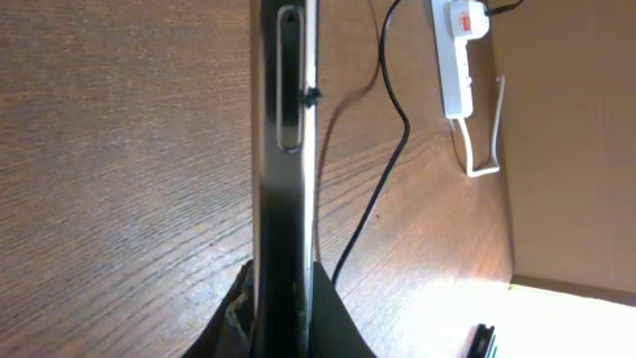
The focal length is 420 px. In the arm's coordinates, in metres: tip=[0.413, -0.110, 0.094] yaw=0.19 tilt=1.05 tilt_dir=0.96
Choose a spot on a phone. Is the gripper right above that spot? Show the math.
Phone: pixel (283, 95)
Going straight down, the gripper lands at: (67, 252)
Error right in the image ≈ -0.032 m (as if seen from straight overhead; perspective puts the point's pixel right of the landing spot)
Error up in the image ≈ 0.033 m
Image right, in the arm's axes = (cos(yaw), sin(yaw)) = (cos(0.19), sin(0.19)) = (0.982, 0.189)
Image up, in the arm's axes = (-sin(yaw), cos(yaw)) = (-0.189, 0.982)
Move = error right × image right + error up × image up = -0.032 × (0.982, 0.189) + 0.033 × (-0.189, 0.982) = (-0.038, 0.026) m
Target = tip + move = (0.413, -0.110) + (-0.038, 0.026) = (0.375, -0.084) m
Length of the move = √((-0.038)² + 0.026²) = 0.046 m
Lined up (within 0.02 m)? 0.046 ≥ 0.02, so no
